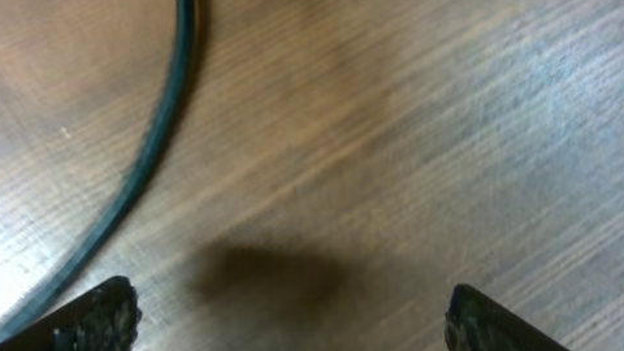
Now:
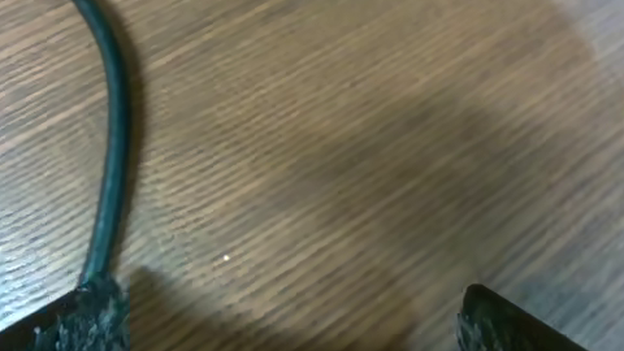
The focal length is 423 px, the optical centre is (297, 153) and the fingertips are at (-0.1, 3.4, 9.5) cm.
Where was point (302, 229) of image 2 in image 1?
[135, 114]
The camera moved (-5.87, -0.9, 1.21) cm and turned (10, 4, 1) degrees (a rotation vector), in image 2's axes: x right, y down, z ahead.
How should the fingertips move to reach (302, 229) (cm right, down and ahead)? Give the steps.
In image 1: (135, 114)
Lens distortion: small
Corrected for the turn = (135, 114) rotated by (-10, -4, -1) degrees = (100, 191)
Parallax in x = 100 - 302 = -202 px
Pixels from centre = 100 - 297 = -197 px
Depth = (focal length × move right - pixels from centre × move ahead) / parallax = (423 × (-5.87) - (-197) × 1.21) / (-202) = (-2483.01 - (-238.37)) / (-202) = -2244.64 / (-202) = 11.1 cm
Right of the camera = (x - centre x) × depth / focal length = (302 - 297) × 11.1 / 423 = 0.1 cm
Down from the camera = (y - centre y) × depth / focal length = (229 - 153) × 11.1 / 423 = 2.0 cm
From the fingertips = (right, down, depth) - fingertips = (0.1, 2.0, 11.1) - (-0.1, 3.4, 9.5) = (0.2, -1.4, 1.6) cm
Would the fingertips close on that exact spot? no
